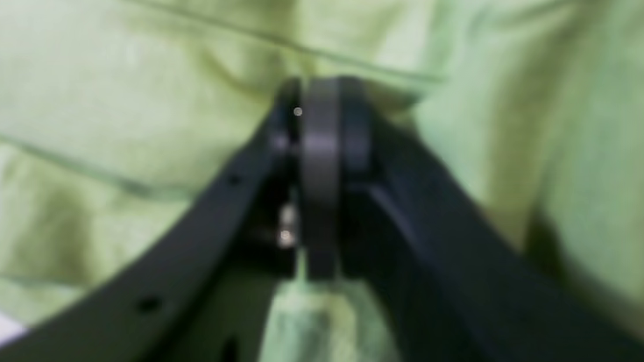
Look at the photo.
**Question:** How far would I have to move to get from the surface at (211, 104) to the surface at (325, 221) in a straight line, in mm? A rough figure will do.
**Answer:** roughly 54 mm

**Question:** Of the surface at (193, 82) and the surface at (442, 217), which sits deeper in the scene?
**Answer:** Probably the surface at (193, 82).

**Question:** Which is the closer of the two, the surface at (209, 246) or the surface at (227, 109)?
**Answer:** The nearer one is the surface at (209, 246).

**Question:** What's the depth to the surface at (211, 104), in mm? A rough figure will do.
**Answer:** The depth is 128 mm.

**Question:** Is the surface at (185, 310) more remote from the camera than the surface at (325, 221)? Write 1 for yes and 0 for no.
**Answer:** 0

**Question:** Let me check the distance from the surface at (209, 246) to the surface at (442, 217). (Unit: mm) A rough figure will do.
**Answer:** I'd say 35 mm.

**Question:** Measure how far the surface at (193, 82) and the surface at (227, 109) are from each other. (Unit: mm) A rough figure will do.
**Answer:** Around 13 mm.

